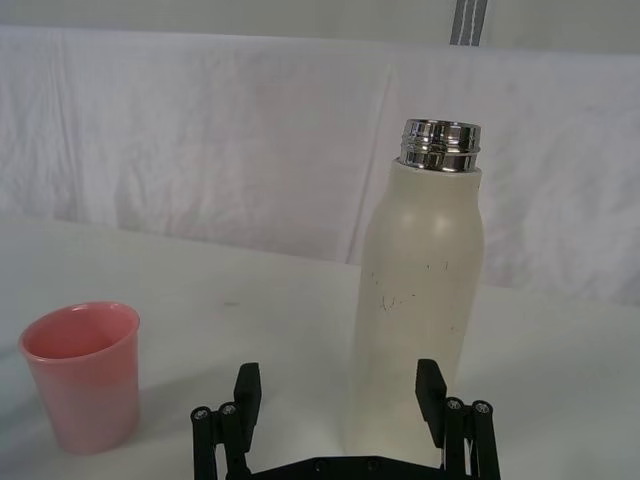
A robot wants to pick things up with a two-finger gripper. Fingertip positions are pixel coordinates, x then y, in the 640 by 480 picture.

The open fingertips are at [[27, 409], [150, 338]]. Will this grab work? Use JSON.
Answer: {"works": true}

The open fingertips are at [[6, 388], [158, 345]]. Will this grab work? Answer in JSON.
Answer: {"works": true}

